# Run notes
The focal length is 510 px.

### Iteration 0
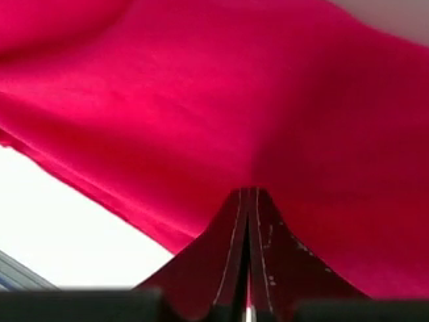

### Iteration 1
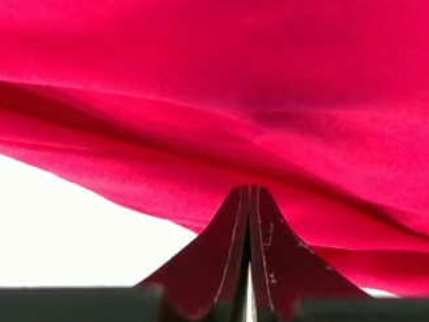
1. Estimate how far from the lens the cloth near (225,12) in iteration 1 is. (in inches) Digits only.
5.8
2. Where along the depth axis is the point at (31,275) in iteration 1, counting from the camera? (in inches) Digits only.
11.6
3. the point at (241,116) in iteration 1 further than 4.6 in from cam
Yes
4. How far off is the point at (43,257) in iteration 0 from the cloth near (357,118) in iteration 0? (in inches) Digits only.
12.3
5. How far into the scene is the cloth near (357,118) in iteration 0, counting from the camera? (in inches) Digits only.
5.6
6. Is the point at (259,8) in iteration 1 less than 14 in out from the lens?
Yes
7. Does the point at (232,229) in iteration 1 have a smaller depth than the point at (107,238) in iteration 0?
Yes
